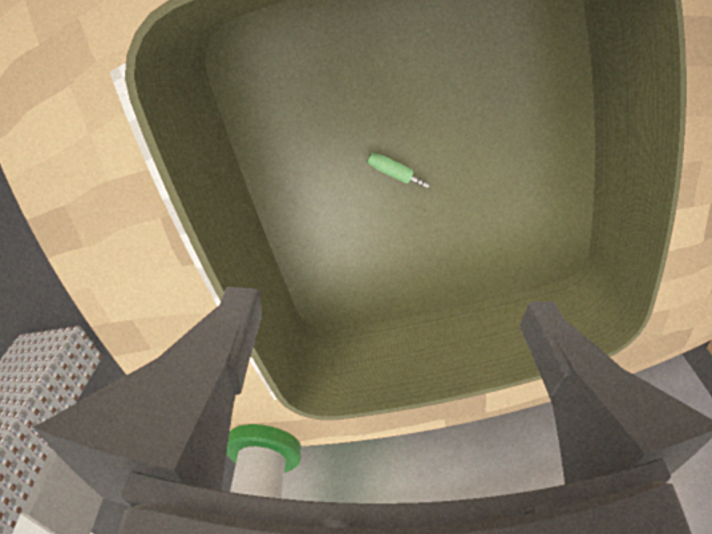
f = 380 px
- Is the spot at (174,296) less than 70 centimetres out from the lens?
Options: Yes | No
- Yes
- Note to self: check how much farther the spot at (543,454) is from the camera than the spot at (368,179).
Options: 27.9 centimetres | 278.7 centimetres | 60.1 centimetres | 129.4 centimetres
- 27.9 centimetres
- Check the photo: how much farther is the spot at (44,381) than the spot at (666,32)?
Options: 157.5 centimetres | 79.9 centimetres
- 79.9 centimetres
- Give the depth of the plug at (393,169) relative to the camera.
Options: 34.5 centimetres | 22.3 centimetres
- 22.3 centimetres
- From this vantage point, how far off is the spot at (622,60)?
Options: 15.7 centimetres | 30.0 centimetres | 57.5 centimetres | 110.0 centimetres
- 15.7 centimetres
- Depth to the bin at (448,96), please.
Options: 12.6 centimetres | 4.7 centimetres | 20.6 centimetres | 7.6 centimetres
- 20.6 centimetres
- Report the depth value at the spot at (268,75).
Options: 19.8 centimetres | 11.2 centimetres | 6.3 centimetres | 35.0 centimetres
- 19.8 centimetres
